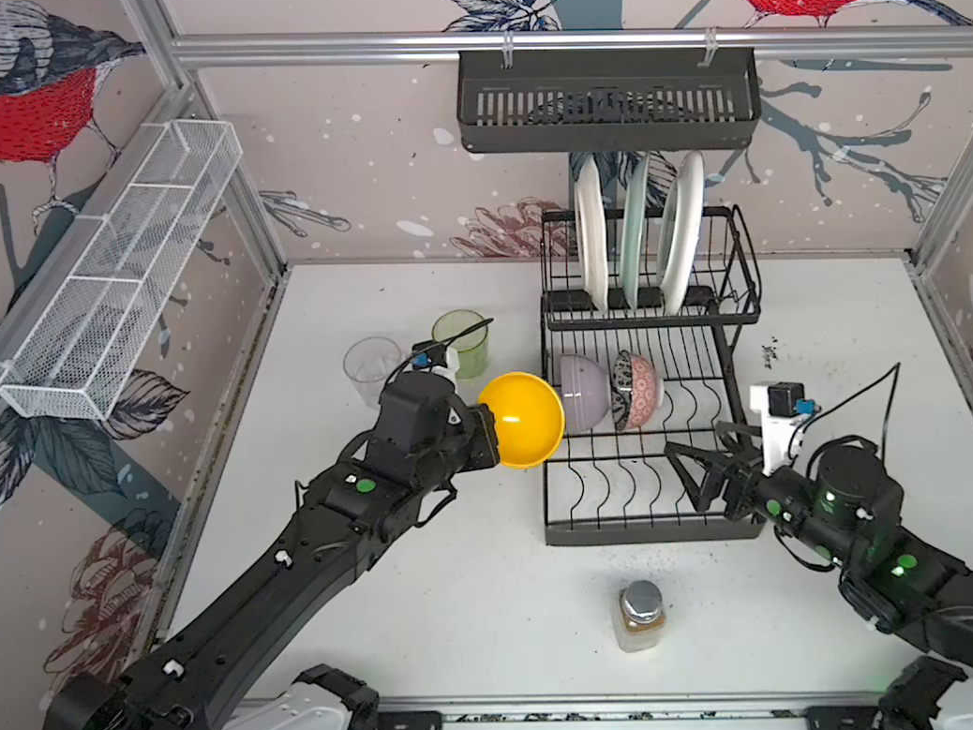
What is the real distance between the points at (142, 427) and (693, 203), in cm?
77.2
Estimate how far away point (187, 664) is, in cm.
43.6
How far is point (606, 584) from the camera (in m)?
0.867
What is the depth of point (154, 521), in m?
0.927
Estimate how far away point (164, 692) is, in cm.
42.0
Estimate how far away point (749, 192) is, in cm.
117.3
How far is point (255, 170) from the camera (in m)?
1.121
